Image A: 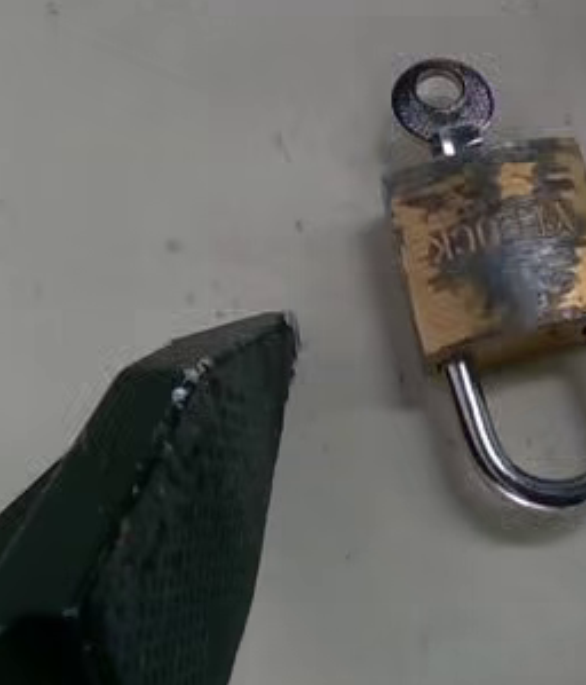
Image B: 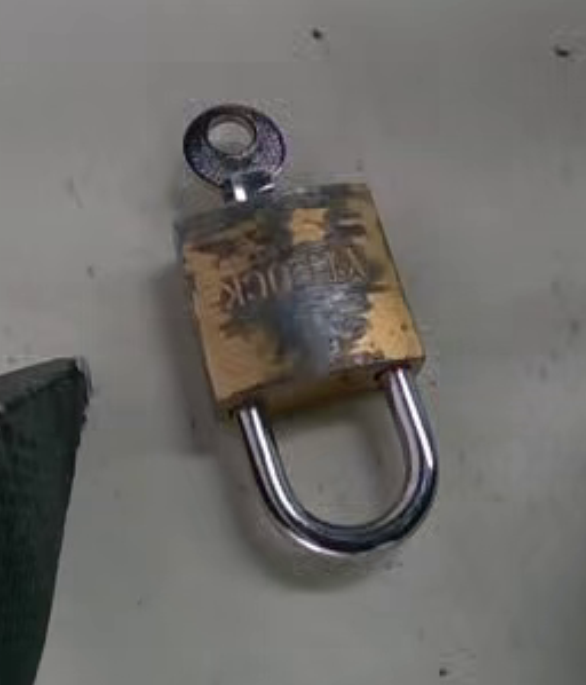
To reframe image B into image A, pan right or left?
left
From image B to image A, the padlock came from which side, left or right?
left
